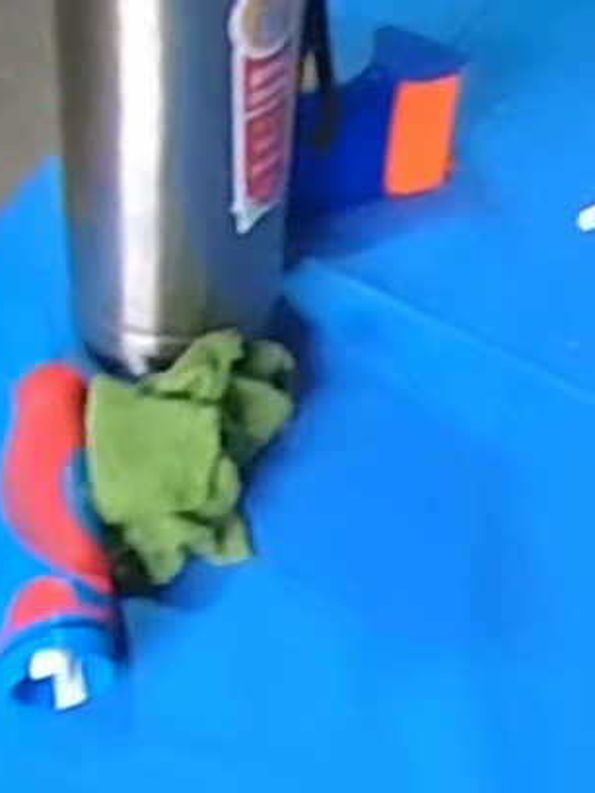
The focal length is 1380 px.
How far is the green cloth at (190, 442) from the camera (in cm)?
47.4
